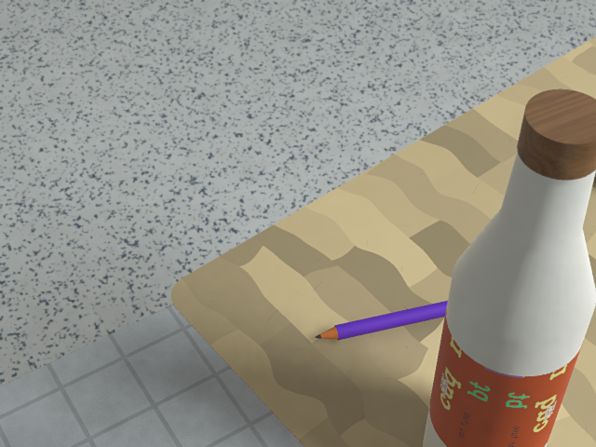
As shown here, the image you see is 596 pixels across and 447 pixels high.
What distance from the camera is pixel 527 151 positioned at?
343 mm

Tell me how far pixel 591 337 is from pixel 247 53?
62.08 inches

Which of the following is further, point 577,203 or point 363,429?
point 363,429

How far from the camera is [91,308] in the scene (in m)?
1.58

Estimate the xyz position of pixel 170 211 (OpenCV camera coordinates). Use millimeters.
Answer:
(-227, -21, 1728)

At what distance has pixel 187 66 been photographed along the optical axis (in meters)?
2.02

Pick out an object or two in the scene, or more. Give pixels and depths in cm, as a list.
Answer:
- bottle (521, 291): 37.7 cm

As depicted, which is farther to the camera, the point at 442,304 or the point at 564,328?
the point at 442,304

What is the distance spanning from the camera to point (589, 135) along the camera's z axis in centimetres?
33.3

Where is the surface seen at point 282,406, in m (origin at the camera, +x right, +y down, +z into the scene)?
(-0.008, 0.100, 0.528)

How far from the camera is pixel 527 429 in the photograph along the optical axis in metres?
0.43

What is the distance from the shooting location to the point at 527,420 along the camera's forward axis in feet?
1.41

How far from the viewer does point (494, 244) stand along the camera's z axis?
1.247 ft

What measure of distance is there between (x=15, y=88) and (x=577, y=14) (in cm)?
122.7

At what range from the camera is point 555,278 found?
37.4cm

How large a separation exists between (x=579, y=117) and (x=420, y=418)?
0.23 meters

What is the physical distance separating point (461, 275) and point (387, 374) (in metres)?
0.15

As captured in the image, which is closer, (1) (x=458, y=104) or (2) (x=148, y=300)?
(2) (x=148, y=300)
